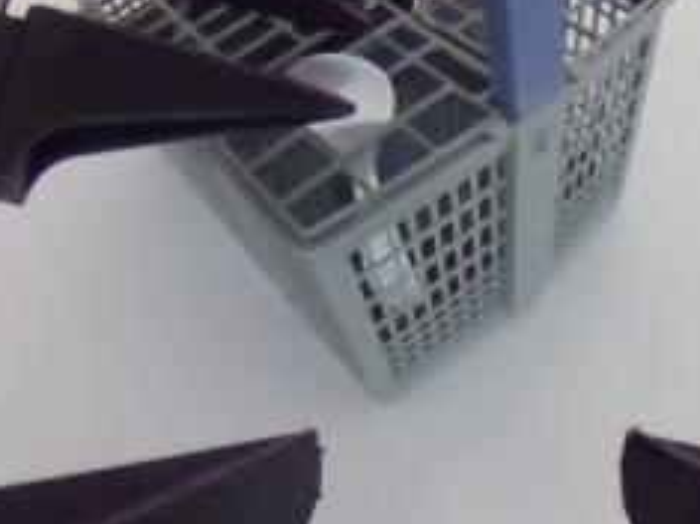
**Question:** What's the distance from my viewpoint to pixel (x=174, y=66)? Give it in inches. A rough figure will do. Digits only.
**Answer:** 5

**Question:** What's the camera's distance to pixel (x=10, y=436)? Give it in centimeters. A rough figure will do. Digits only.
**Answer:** 29

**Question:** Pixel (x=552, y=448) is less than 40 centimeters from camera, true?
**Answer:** Yes

